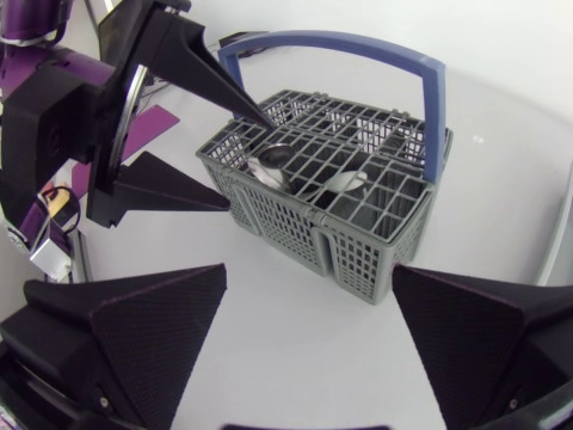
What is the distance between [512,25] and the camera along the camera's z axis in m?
0.324

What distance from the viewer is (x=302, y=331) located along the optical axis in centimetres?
25.1

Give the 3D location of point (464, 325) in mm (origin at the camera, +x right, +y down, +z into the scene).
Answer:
(42, 28, 52)

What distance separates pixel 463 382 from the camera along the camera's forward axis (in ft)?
0.155

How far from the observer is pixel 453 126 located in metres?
0.399

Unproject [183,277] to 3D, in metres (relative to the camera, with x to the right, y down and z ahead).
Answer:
(-0.030, 0.018, 0.073)

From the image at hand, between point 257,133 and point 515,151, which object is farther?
point 515,151

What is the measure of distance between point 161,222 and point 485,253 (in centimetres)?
44.7

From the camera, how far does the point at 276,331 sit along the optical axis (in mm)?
257

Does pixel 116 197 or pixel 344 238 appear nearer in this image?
pixel 116 197

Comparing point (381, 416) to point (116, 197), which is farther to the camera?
point (381, 416)

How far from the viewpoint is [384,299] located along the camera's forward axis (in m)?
0.252

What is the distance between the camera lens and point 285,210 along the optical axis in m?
0.219

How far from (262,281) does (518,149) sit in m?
0.461

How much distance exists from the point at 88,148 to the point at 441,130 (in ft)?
0.699

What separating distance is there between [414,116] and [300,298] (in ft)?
1.253

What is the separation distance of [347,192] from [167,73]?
142 millimetres

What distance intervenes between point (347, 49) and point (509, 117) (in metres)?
0.486

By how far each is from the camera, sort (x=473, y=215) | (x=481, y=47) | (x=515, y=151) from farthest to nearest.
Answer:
(x=481, y=47)
(x=515, y=151)
(x=473, y=215)

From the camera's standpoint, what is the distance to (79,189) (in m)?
0.543

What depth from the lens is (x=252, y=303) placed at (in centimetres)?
28.2

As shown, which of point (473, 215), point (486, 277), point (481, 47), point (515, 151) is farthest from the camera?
point (481, 47)

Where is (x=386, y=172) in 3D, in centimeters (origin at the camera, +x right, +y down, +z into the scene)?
(7.4, -3.2, 19.2)
